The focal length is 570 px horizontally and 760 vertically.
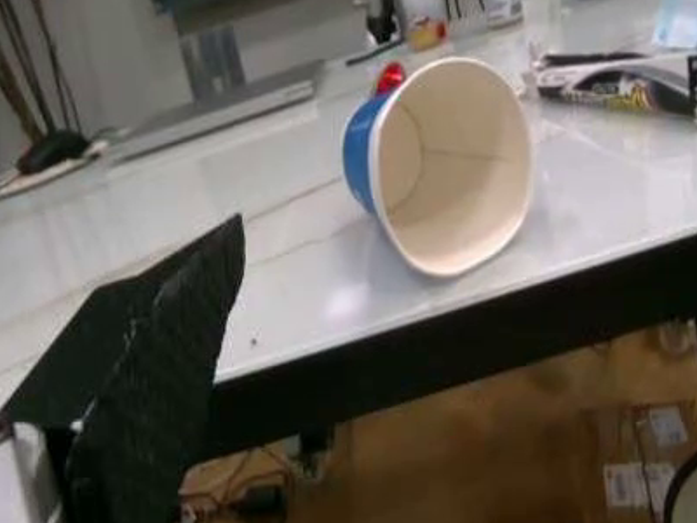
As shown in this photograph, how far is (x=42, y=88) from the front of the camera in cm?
264.2

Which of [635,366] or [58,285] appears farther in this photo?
[635,366]

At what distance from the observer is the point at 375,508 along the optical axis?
1362 mm

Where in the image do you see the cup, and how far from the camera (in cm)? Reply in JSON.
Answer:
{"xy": [448, 166], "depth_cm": 35.4}

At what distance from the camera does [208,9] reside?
2562 mm

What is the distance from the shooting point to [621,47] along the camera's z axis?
0.526 metres

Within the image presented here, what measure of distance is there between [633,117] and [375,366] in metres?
0.242

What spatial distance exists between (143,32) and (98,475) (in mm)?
2806

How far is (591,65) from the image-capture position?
0.409 m

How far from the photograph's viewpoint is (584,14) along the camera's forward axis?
0.696m

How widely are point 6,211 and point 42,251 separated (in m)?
0.265

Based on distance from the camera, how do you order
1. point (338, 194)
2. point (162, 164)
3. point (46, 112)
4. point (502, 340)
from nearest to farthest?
point (502, 340) → point (338, 194) → point (162, 164) → point (46, 112)

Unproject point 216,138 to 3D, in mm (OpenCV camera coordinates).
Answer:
(-171, -123, 765)

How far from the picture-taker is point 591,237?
279 millimetres

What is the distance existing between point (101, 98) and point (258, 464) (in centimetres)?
174.7

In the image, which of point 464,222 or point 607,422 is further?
point 607,422

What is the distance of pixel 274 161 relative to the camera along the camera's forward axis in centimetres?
58.4

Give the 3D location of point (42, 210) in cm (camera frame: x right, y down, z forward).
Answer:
(-37.3, -4.9, 73.8)
